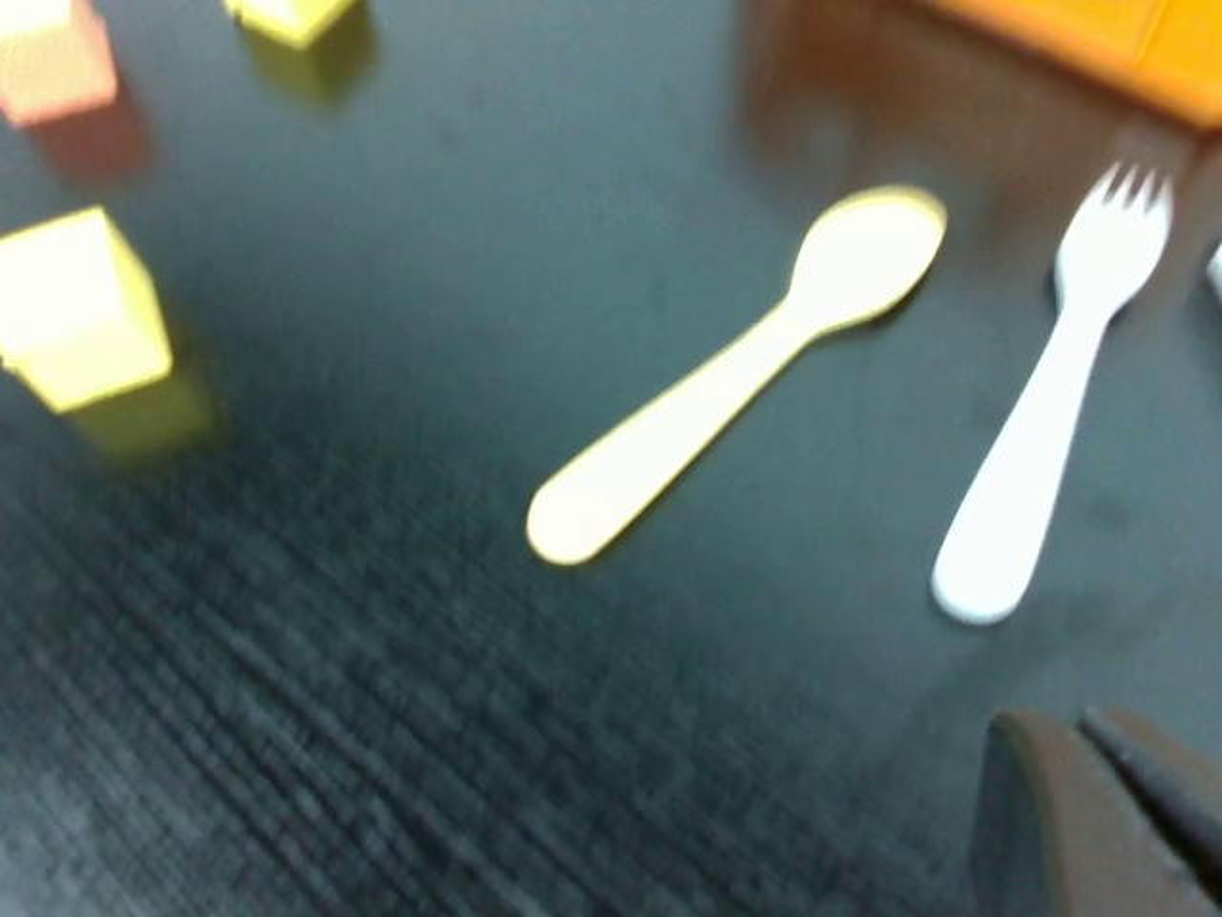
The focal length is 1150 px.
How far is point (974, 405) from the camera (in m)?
0.330
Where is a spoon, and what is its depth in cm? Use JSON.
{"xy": [871, 247], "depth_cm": 35.0}
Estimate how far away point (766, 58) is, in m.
0.398
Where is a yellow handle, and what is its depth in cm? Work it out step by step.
Position in the image: (600, 491)
Endpoints: (537, 550), (793, 308)
Size in pixels = √((793 − 537)² + (550 − 308)²) = 352 px
Real size ≈ 10.6 cm
Depth = focal length × real size / size in pixels = 1150 × 10.6 / 352 = 34.6 cm
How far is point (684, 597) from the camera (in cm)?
30.7
